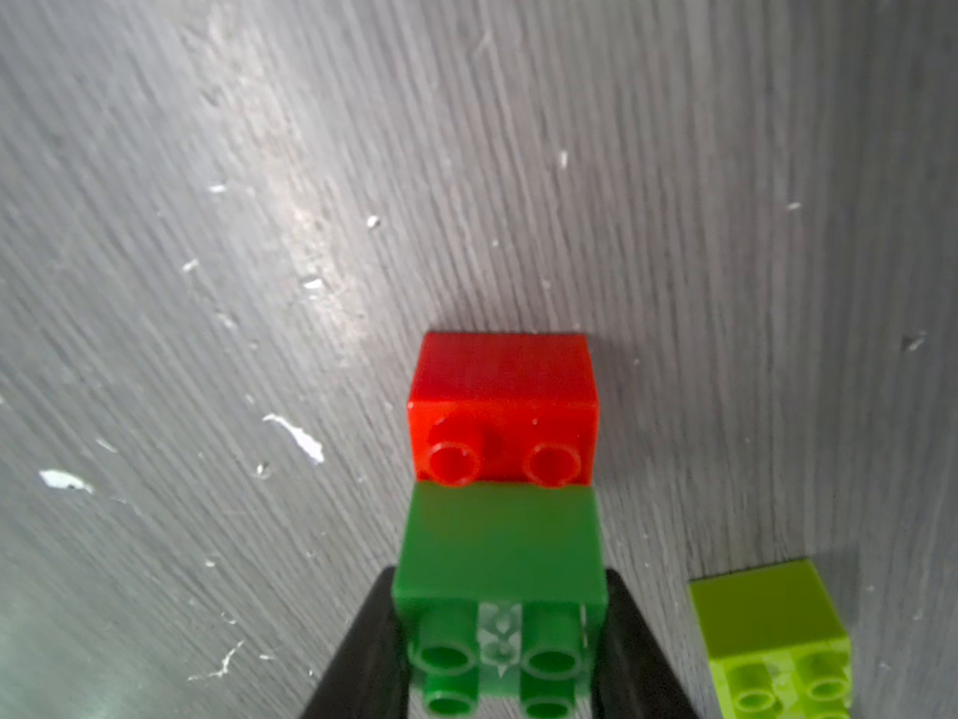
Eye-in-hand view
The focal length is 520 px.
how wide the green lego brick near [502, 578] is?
32 millimeters
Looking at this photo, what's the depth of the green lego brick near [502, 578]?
79 millimeters
